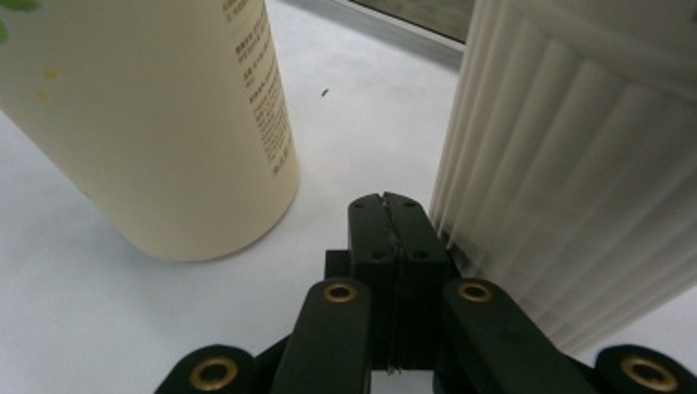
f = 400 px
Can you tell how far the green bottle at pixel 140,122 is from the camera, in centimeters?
9.7
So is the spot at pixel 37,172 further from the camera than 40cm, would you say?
no
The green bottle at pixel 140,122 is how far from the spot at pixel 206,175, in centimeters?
2.7
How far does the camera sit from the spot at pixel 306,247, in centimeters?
15.7
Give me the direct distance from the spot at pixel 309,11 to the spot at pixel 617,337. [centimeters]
23.5
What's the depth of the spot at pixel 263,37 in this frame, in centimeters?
11.5
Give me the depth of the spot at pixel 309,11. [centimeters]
25.6
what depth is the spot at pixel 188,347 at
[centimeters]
13.7
